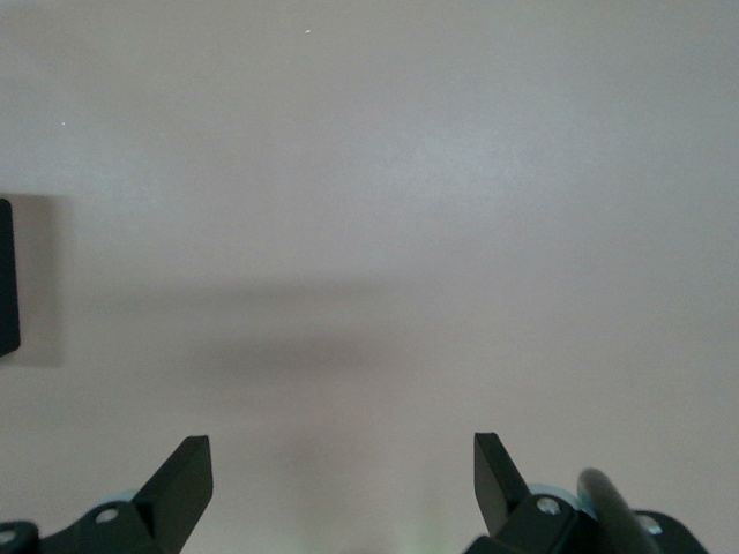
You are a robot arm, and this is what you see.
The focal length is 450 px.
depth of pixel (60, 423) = 67.0 centimeters
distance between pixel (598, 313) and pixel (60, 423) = 80.1 centimeters
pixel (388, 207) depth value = 60.2 centimeters
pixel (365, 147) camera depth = 59.3 centimeters
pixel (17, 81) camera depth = 60.6 centimeters
